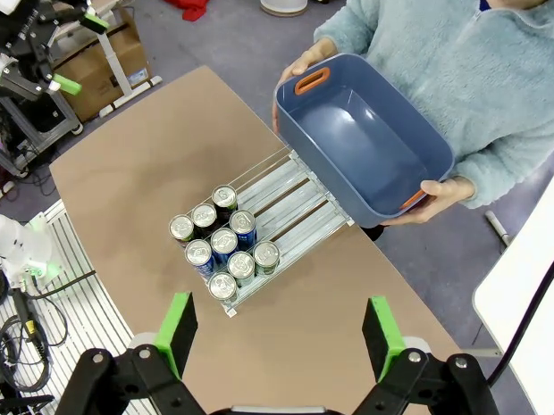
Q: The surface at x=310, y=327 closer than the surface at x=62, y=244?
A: Yes
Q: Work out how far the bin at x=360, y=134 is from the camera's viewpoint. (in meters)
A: 0.630
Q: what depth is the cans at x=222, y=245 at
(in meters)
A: 0.605
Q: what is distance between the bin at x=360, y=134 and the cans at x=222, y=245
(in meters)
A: 0.354
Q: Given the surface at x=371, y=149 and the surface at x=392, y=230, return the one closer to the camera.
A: surface at x=371, y=149
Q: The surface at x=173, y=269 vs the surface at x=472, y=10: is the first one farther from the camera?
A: Yes
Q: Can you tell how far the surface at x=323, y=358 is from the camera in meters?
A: 0.669
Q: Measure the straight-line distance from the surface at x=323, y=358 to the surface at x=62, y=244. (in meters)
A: 0.827
